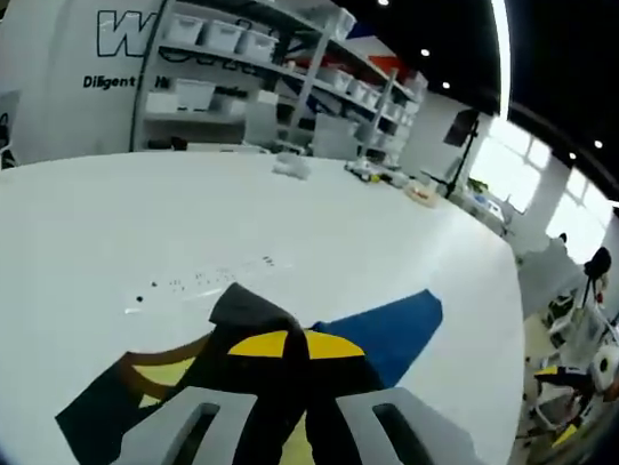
Compared with the spot at pixel x=434, y=157, is the spot at pixel x=258, y=182 farther from the camera?
no
Between the spot at pixel x=420, y=328 and the spot at pixel x=483, y=97, which is further from where the shot was taken?
spot at pixel x=483, y=97
At what distance from the camera does the spot at pixel x=107, y=152 appear in m? Just the number.
1.59
Find the depth of the spot at pixel x=485, y=214. (in m) Just the number.
2.56
Has the spot at pixel x=374, y=67 got more than 6.3 meters of space between it and the camera?
no
